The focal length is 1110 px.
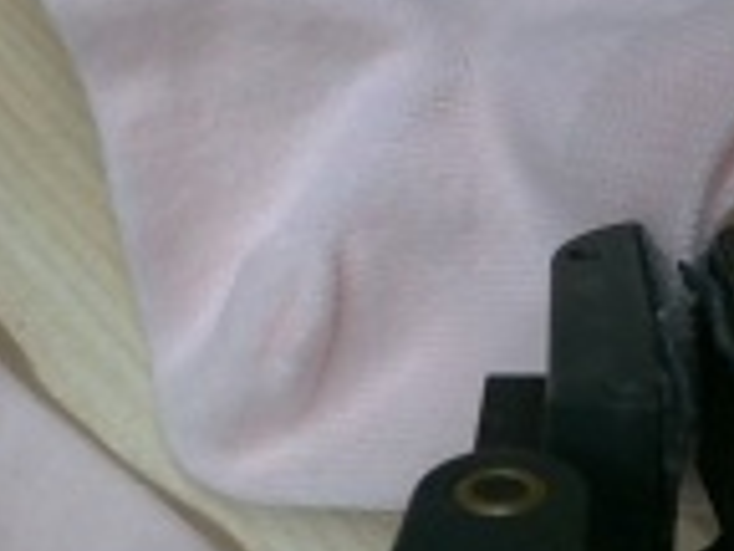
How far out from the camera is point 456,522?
0.069 metres

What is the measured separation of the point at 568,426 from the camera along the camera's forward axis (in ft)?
0.248

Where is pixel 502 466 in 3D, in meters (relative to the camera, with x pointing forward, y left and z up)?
(0.074, -0.009, -0.013)

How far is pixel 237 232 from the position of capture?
0.119 metres

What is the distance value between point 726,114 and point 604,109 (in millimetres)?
12

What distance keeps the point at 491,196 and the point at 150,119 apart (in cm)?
4.1

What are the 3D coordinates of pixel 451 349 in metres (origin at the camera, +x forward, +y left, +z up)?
(0.106, -0.008, -0.007)

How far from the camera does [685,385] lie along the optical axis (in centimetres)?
9.1

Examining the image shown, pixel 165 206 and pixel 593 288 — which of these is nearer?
pixel 593 288

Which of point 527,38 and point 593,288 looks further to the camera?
point 527,38

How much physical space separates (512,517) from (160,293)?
0.062 meters

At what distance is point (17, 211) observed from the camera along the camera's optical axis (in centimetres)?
15.2

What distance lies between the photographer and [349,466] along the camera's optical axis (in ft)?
0.354

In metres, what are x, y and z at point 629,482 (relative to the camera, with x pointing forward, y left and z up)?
(0.075, -0.018, -0.014)

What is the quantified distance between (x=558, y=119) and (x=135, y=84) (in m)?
0.049

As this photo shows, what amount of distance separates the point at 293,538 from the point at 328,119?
0.043 meters

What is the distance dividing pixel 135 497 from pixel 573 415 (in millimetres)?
72

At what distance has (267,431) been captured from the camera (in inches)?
4.40

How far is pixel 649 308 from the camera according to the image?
0.085 metres

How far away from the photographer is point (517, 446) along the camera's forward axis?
0.081m
